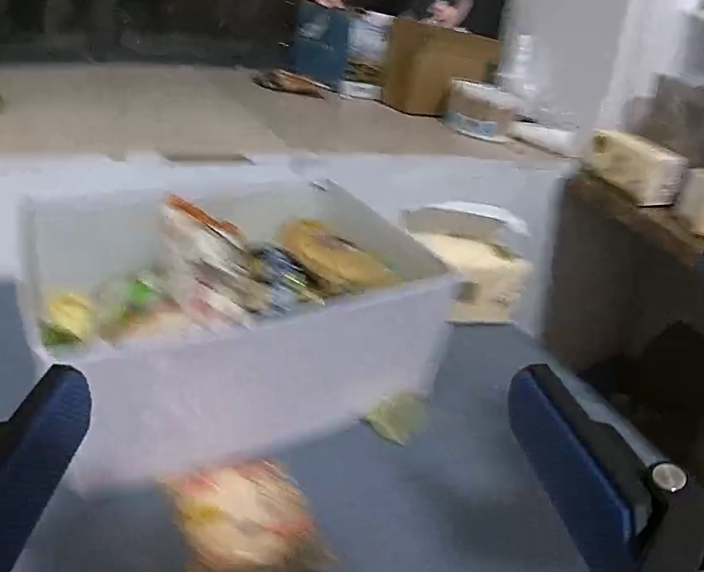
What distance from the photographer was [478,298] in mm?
517

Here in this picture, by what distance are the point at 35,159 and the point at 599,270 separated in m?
1.01

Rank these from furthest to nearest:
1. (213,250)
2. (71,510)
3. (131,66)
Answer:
(131,66) > (213,250) > (71,510)

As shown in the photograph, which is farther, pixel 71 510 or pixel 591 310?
pixel 591 310

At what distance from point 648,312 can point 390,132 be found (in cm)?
103.5

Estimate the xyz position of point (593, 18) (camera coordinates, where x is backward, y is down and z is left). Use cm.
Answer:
(-72.2, -44.3, -43.3)

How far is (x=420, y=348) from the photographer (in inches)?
15.05

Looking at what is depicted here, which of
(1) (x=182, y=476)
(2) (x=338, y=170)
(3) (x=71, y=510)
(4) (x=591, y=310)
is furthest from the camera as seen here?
(4) (x=591, y=310)

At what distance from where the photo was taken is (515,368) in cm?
48.3

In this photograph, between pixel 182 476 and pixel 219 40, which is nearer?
pixel 182 476

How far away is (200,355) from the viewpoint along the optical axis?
259 mm

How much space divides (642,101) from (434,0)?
56.7cm

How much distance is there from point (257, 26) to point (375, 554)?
98.3 centimetres

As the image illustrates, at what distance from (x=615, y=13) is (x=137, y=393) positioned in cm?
87.0

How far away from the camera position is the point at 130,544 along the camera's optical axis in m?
0.25

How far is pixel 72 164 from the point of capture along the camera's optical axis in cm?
40.8

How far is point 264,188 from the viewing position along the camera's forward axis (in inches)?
18.51

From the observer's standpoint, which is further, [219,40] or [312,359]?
[219,40]

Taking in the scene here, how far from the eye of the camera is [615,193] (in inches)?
27.30

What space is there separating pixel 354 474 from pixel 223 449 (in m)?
0.09

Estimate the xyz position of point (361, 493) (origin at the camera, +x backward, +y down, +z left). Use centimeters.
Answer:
(-33.0, 14.3, -0.9)

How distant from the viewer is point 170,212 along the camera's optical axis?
0.35m

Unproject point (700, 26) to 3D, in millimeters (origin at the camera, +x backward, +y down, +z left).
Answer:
(-706, -456, -681)
